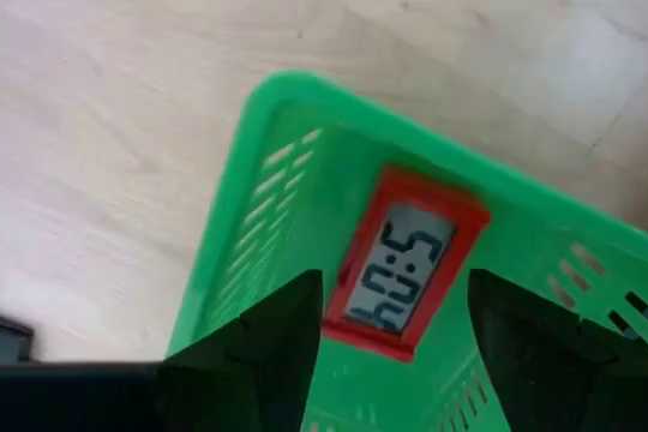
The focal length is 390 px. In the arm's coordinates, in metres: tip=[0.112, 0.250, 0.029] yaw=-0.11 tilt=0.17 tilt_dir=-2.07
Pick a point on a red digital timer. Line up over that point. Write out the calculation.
Red digital timer: pixel (425, 220)
Where the gripper would land: (394, 249)
Gap right in the picture ~ 0.009 m
Gap up in the picture ~ 0.010 m
Picture right, in the arm's axes = (cos(yaw), sin(yaw)) = (cos(-0.11), sin(-0.11)) = (0.994, -0.110)
Picture up, in the arm's axes = (-sin(yaw), cos(yaw)) = (0.110, 0.994)
Move = gap right * picture right + gap up * picture up = 0.009 * (0.994, -0.110) + 0.010 * (0.110, 0.994) = (0.010, 0.009) m
Goal = tip + move = (0.112, 0.250) + (0.010, 0.009) = (0.122, 0.259) m
Length of the move = sqrt(0.010**2 + 0.009**2) = 0.013 m
Lined up already (within 0.02 m)? 0.013 < 0.02, so yes
